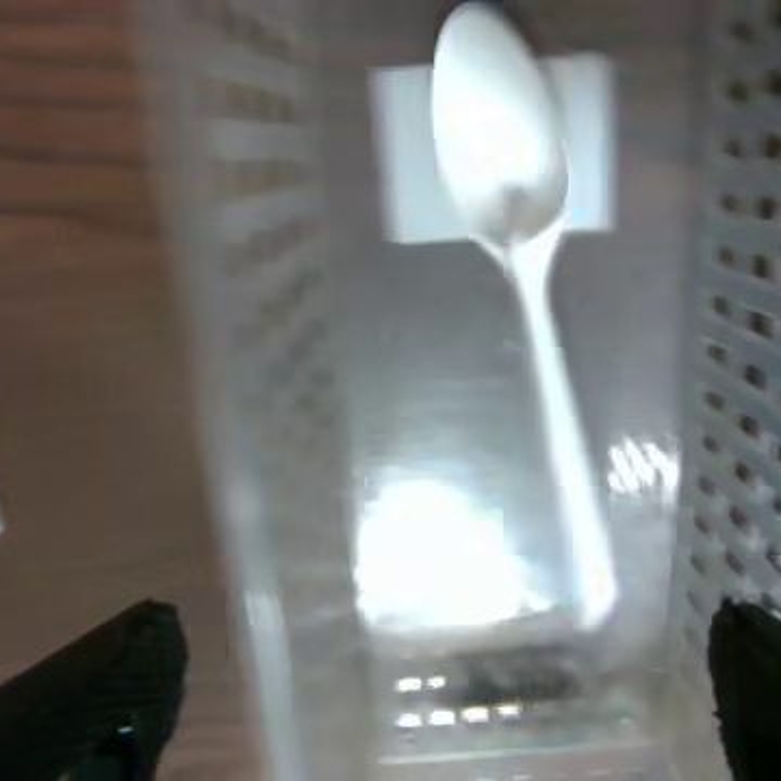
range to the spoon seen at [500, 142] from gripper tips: 14 cm
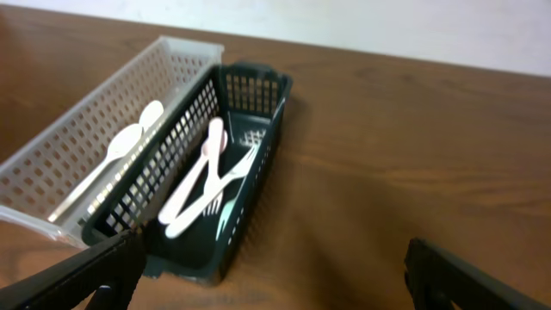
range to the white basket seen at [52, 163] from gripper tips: 36 cm
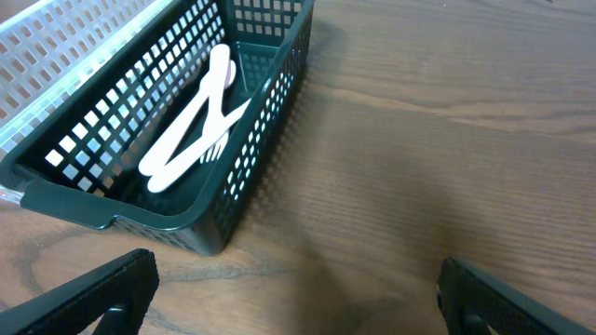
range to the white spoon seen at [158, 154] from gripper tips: 22 cm
